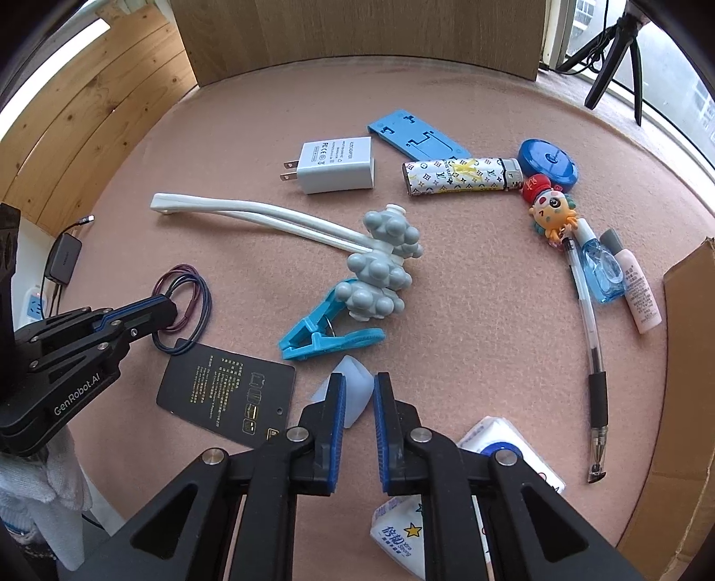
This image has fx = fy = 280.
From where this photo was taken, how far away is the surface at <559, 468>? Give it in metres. 0.100 metres
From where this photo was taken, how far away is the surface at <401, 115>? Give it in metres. 0.178 metres
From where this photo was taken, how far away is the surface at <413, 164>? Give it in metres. 0.151 metres
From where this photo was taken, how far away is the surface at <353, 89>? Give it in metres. 0.214 metres
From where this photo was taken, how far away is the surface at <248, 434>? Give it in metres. 0.130 metres
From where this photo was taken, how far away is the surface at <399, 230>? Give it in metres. 0.100 metres
